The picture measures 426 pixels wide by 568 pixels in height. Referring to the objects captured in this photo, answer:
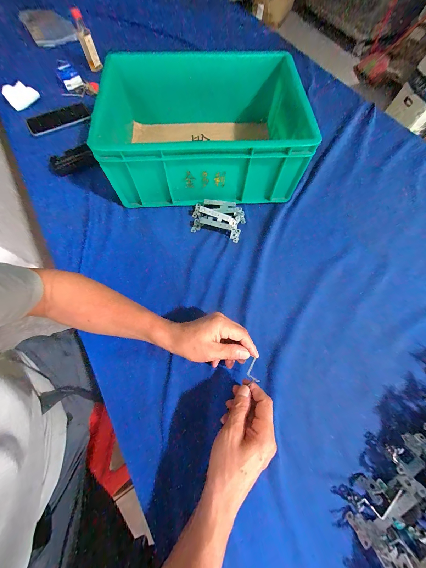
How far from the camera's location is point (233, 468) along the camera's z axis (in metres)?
0.230

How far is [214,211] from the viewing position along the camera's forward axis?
1.423 ft

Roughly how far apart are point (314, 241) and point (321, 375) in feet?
0.885

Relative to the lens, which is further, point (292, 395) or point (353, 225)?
point (353, 225)

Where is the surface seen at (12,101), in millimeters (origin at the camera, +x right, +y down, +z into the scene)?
(-554, -505, 559)

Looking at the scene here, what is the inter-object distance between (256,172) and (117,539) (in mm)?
670

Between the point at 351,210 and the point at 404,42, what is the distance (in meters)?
2.453

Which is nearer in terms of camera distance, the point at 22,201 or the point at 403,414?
the point at 403,414

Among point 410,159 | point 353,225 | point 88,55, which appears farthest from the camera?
point 88,55

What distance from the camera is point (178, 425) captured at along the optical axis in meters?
0.322

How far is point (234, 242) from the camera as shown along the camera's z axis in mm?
444

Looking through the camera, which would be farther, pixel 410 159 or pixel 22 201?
pixel 22 201

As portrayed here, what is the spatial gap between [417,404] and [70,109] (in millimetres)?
1052

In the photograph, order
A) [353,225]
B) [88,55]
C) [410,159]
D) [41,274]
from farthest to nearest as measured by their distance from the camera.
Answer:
[88,55]
[410,159]
[353,225]
[41,274]

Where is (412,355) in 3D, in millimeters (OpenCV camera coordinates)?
(354, 126, 359)

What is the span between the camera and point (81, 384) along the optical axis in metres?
0.317

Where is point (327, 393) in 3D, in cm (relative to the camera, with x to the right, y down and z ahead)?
(19.3, 18.4, 34.1)

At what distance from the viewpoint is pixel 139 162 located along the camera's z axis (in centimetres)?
35.9

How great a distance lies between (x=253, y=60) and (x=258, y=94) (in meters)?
0.064

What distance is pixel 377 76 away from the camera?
1807 mm

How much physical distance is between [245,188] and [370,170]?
34.0 centimetres

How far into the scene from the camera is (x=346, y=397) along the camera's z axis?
1.124 feet

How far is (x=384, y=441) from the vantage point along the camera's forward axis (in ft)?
1.007
